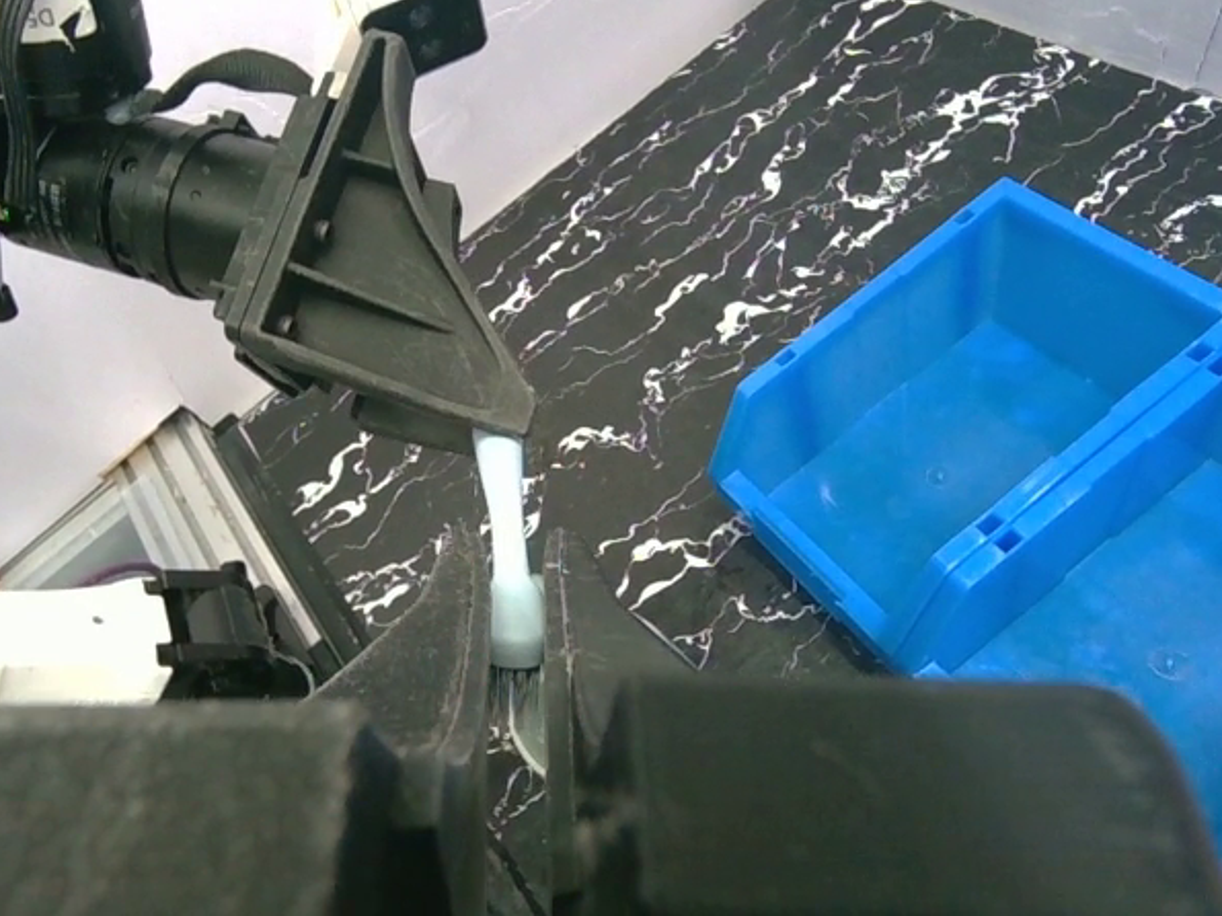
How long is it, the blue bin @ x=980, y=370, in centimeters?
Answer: 24.7 centimeters
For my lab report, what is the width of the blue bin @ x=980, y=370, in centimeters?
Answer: 14.7 centimeters
